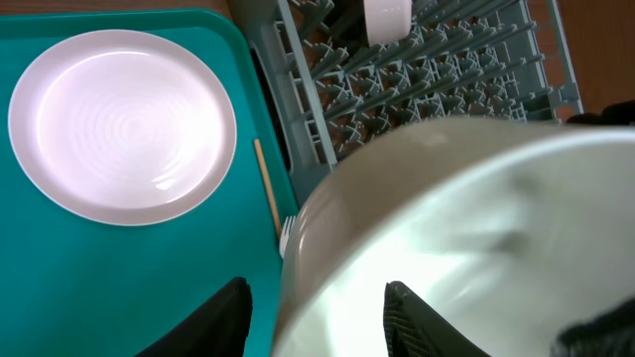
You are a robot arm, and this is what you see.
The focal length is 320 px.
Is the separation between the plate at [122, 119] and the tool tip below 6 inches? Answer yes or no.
No

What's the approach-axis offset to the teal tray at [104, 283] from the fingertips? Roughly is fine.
6 inches

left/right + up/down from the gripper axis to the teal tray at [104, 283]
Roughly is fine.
Left by 8 inches and down by 6 inches

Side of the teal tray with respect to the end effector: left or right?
Left

